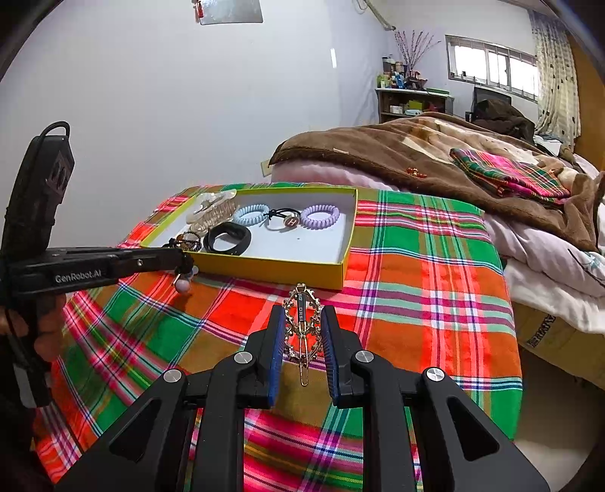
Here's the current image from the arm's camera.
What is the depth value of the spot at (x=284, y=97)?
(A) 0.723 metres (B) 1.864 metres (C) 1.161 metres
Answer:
C
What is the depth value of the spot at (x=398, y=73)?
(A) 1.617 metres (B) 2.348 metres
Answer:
A
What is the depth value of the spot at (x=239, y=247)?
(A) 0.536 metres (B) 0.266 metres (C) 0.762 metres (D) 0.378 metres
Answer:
B
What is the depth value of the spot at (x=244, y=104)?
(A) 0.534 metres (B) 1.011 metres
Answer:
B
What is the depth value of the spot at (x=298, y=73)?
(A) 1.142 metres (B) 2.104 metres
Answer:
A
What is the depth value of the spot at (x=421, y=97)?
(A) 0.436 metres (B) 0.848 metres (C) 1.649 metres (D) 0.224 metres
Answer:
C
